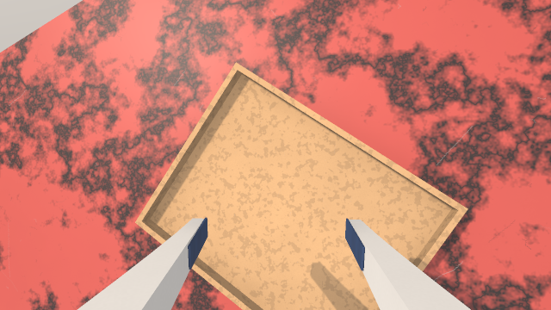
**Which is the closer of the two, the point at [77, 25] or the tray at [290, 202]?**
In the depth comparison of the point at [77, 25] and the tray at [290, 202], the closer one is the tray at [290, 202].

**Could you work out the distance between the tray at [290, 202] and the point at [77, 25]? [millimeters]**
Measured in 3D, the distance from the tray at [290, 202] to the point at [77, 25] is 221 mm.

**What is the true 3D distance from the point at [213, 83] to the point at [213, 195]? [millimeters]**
The point at [213, 83] and the point at [213, 195] are 81 mm apart.

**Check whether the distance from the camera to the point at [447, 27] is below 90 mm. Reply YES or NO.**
NO.

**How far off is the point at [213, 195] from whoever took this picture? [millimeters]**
The point at [213, 195] sits 221 mm from the camera.

